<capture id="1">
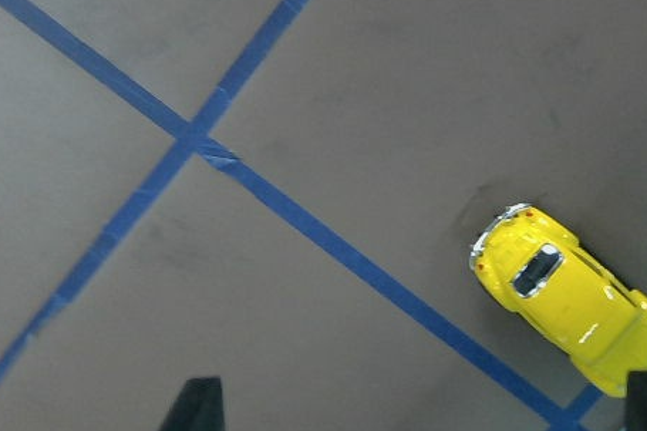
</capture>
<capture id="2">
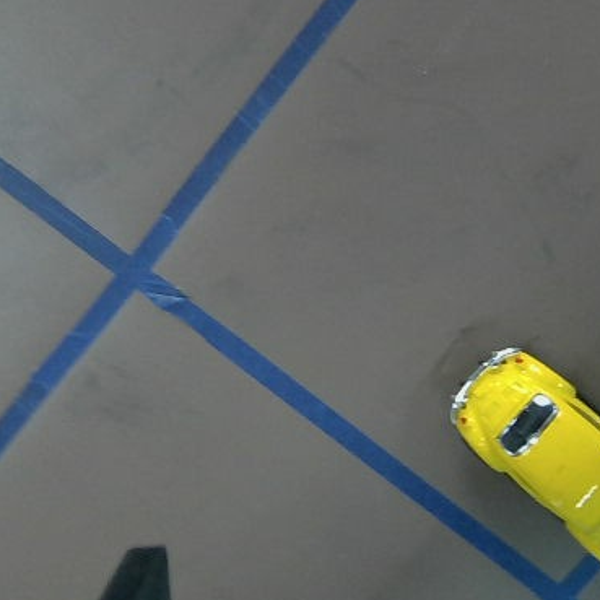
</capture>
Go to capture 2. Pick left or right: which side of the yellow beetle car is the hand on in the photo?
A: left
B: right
A
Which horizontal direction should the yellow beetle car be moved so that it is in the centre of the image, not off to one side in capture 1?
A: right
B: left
B
